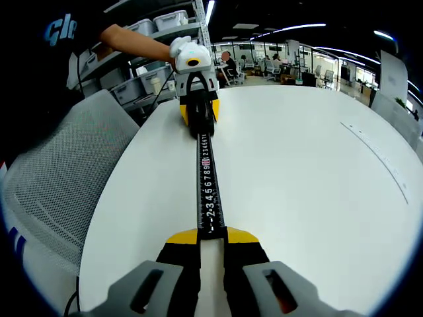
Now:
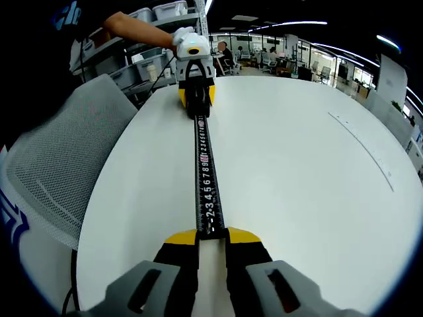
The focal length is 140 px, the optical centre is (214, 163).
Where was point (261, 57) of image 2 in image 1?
[265, 65]
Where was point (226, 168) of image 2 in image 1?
[231, 196]
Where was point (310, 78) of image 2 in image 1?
[314, 84]
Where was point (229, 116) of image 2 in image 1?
[234, 133]
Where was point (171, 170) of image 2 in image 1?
[171, 198]
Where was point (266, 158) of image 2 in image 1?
[276, 183]
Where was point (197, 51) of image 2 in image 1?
[197, 62]
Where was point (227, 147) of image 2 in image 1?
[233, 171]
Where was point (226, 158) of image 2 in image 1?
[231, 185]
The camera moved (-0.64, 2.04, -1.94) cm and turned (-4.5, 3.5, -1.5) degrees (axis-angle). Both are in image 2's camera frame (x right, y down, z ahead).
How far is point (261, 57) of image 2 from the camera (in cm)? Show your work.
Match in image 1: (265, 65)
Lens distortion: too large to triangulate
Depth ≈ 380.6 cm
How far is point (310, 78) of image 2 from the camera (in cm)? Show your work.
Match in image 1: (314, 84)
Lens distortion: too large to triangulate
Depth ≈ 322.5 cm
